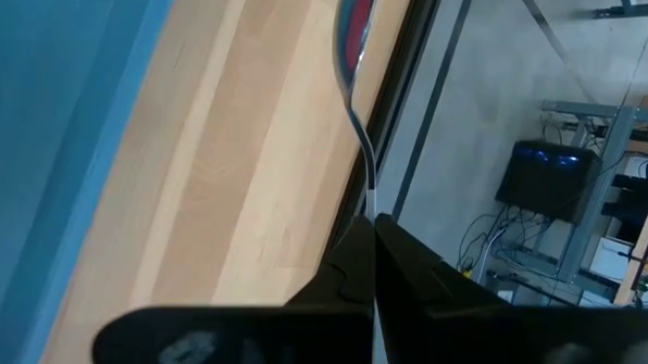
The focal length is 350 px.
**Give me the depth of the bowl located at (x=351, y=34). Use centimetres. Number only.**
9.3

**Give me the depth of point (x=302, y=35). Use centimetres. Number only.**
26.2

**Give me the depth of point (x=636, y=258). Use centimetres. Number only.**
226.2

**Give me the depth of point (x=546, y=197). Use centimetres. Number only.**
254.3

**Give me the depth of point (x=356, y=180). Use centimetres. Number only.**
33.2

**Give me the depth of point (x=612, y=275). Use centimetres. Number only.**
259.0

